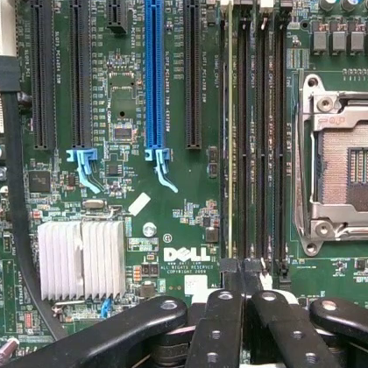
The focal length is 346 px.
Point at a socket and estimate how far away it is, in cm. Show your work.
Position in the image: (364, 165)
Endpoints: (364, 240), (366, 90)
Apparent size = √((366 − 364)² + (240 − 90)²) = 150 px
Physical size ≈ 8.5 cm
Distance = focal length × physical size ÷ apparent size = 346 × 8.5 ÷ 150 = 19.6 cm
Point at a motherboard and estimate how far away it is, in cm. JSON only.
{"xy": [128, 90], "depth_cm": 19.3}
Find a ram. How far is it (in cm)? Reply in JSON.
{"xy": [229, 116], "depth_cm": 19.1}
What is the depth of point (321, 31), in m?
0.194
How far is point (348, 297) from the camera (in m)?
0.203
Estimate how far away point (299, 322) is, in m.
0.093
